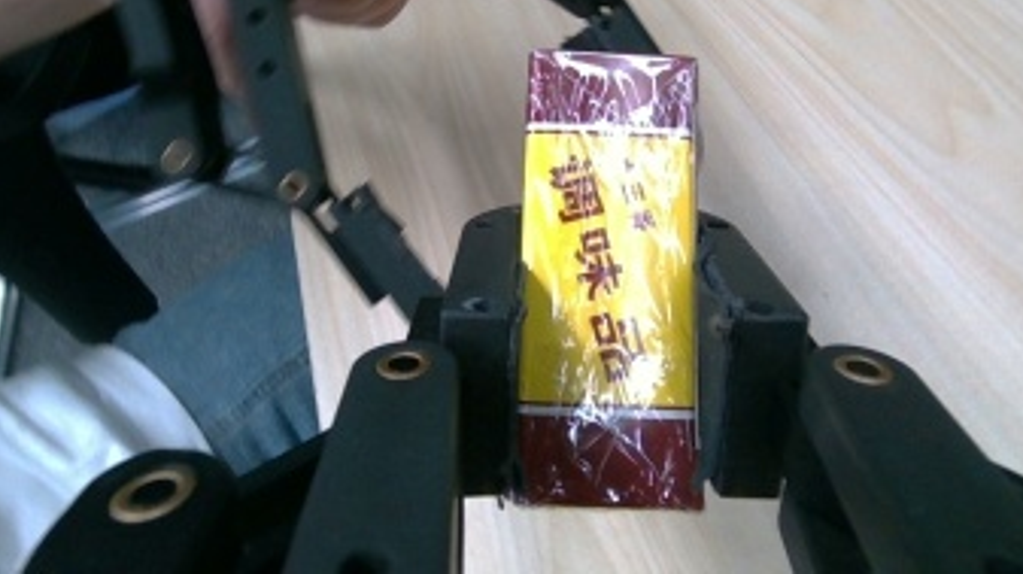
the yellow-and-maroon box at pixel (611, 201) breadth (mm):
22
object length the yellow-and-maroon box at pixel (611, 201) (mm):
60
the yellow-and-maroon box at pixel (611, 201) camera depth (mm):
91
